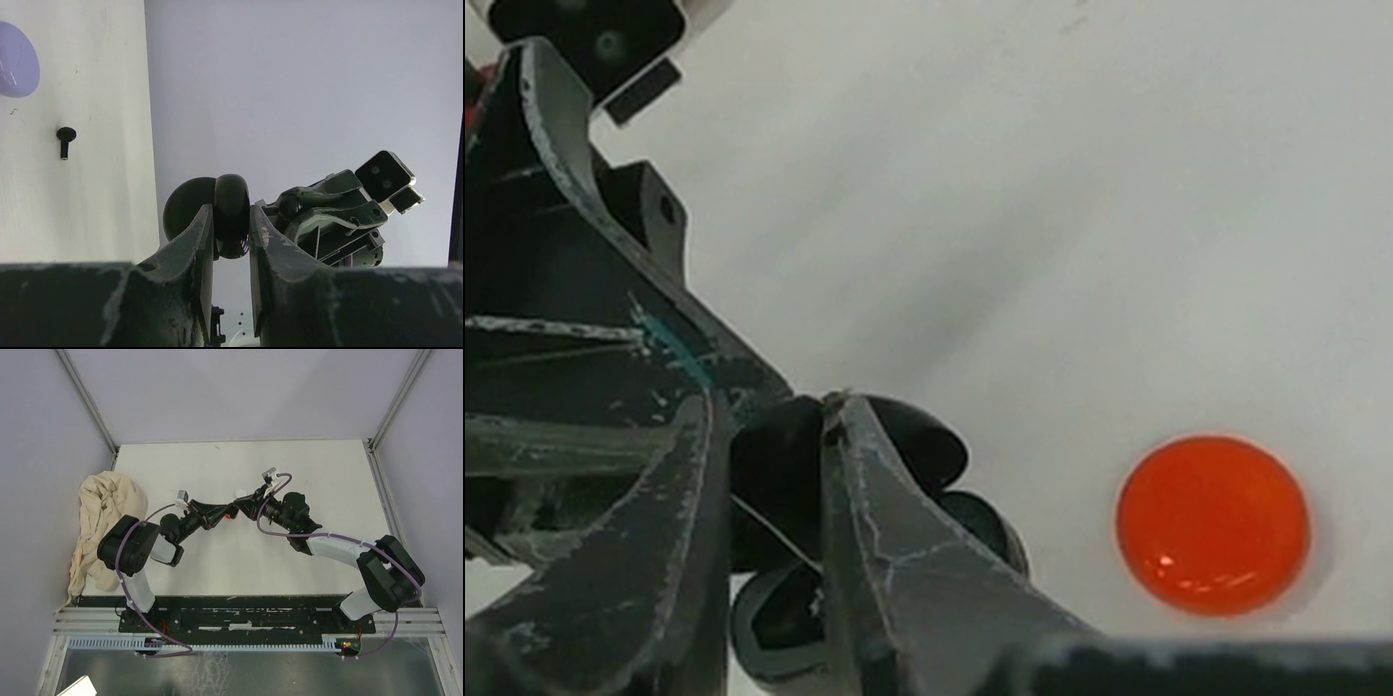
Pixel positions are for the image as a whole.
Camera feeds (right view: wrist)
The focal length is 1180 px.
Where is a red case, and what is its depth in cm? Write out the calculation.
Location: (1213, 522)
Endpoints: (1144, 456), (1283, 594)
Size in pixels = sqrt((1283 - 1144)**2 + (594 - 456)**2) = 196 px
Real size ~ 4.9 cm
Depth = focal length * real size / size in pixels = 1180 * 4.9 / 196 = 29.5 cm
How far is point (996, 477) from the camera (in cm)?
35.7
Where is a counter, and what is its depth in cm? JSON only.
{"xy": [1189, 10], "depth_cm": 43.6}
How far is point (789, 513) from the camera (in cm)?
18.5
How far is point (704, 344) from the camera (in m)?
0.199
